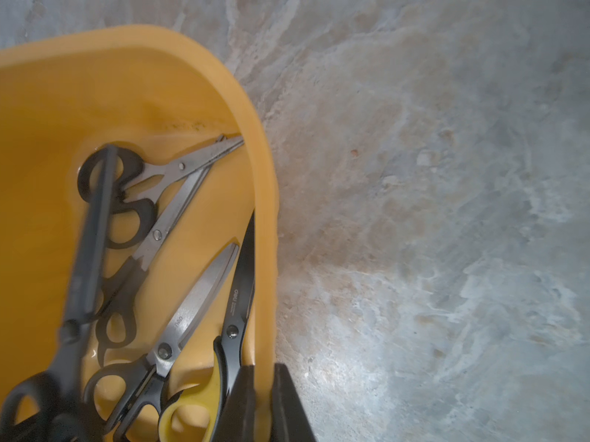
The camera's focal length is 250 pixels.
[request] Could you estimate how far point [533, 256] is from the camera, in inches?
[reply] 5.0 in
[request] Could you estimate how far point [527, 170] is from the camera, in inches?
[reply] 4.9 in
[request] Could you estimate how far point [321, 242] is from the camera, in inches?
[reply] 5.5 in
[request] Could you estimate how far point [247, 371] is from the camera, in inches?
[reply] 2.9 in
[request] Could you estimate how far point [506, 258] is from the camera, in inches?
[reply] 5.0 in
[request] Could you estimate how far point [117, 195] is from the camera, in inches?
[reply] 5.6 in
